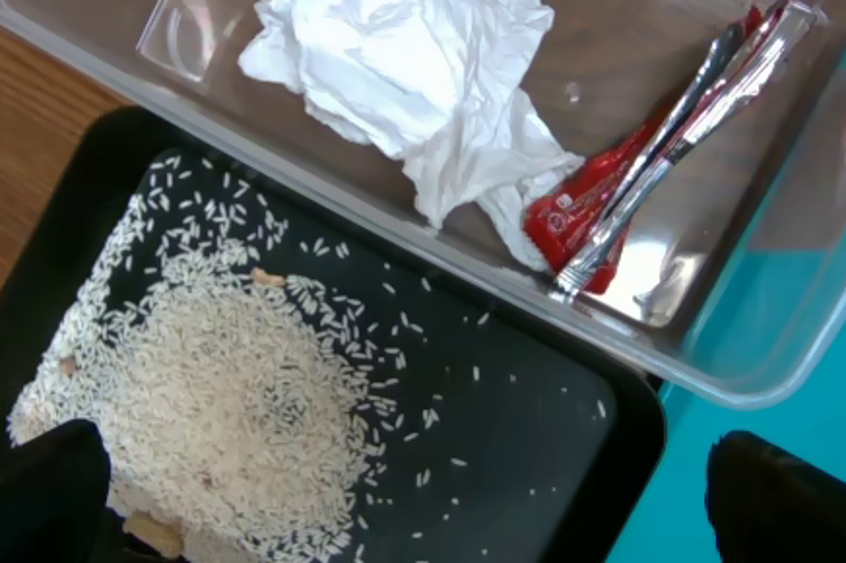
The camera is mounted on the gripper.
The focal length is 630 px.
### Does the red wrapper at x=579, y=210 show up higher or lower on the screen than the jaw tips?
higher

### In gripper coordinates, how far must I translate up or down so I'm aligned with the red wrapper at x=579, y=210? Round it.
down: 3 cm

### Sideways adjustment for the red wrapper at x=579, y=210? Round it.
right: 7 cm

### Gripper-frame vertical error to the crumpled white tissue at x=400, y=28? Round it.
up: 3 cm

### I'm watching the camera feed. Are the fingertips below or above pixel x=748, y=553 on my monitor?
above

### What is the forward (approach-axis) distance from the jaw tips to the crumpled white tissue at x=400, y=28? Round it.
21 cm

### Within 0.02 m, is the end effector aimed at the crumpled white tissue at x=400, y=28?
no

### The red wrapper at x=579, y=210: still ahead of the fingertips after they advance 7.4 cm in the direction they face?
yes

